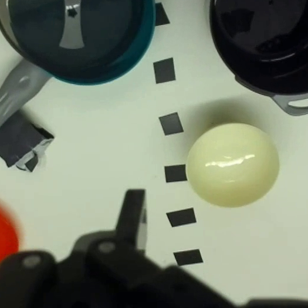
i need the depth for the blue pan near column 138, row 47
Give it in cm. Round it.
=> Measured from the camera, the blue pan near column 138, row 47 is 35 centimeters away.
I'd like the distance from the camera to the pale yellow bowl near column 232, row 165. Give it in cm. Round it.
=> The pale yellow bowl near column 232, row 165 lies at roughly 39 centimeters from the camera.
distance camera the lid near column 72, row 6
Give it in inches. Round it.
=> Measured from the camera, the lid near column 72, row 6 is 13 inches away.
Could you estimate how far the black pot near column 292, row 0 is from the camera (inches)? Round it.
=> From where the picture was taken, the black pot near column 292, row 0 is about 13 inches away.
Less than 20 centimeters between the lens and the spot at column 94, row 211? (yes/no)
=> no
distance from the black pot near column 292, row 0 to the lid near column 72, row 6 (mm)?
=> The real-world distance between the black pot near column 292, row 0 and the lid near column 72, row 6 is approximately 176 millimeters.
